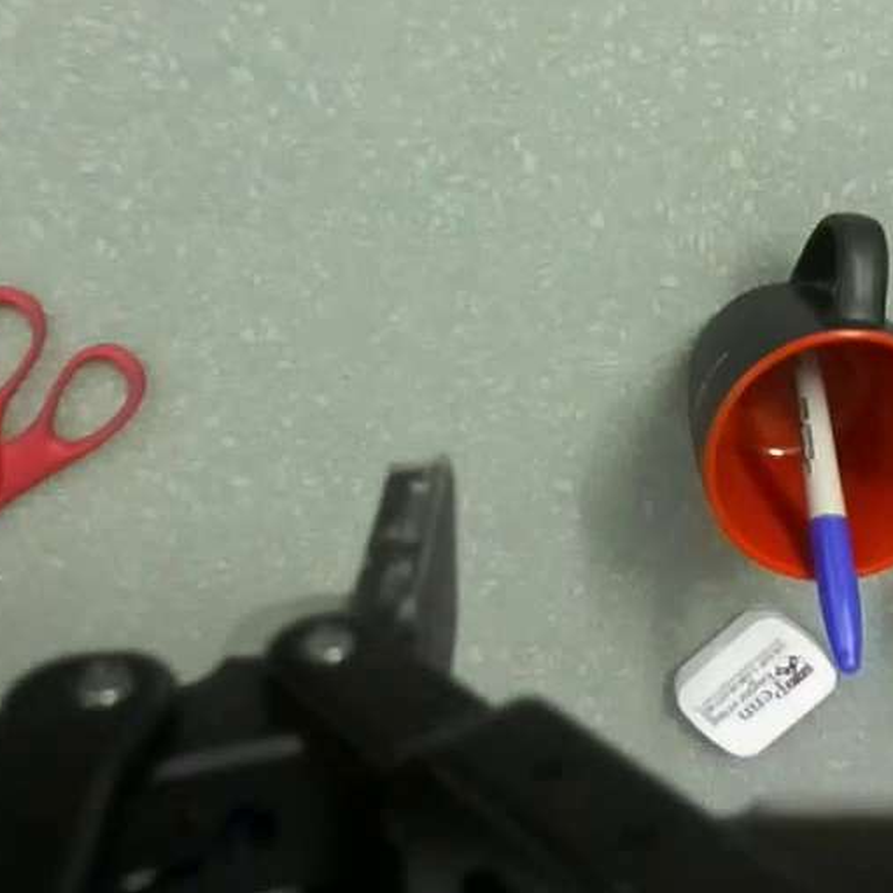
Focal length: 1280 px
the small white case at x=755, y=676 → the marker at x=818, y=440 length (metres)	0.136
the small white case measured width (metres)	0.060
camera-nearest of the small white case and the marker	marker
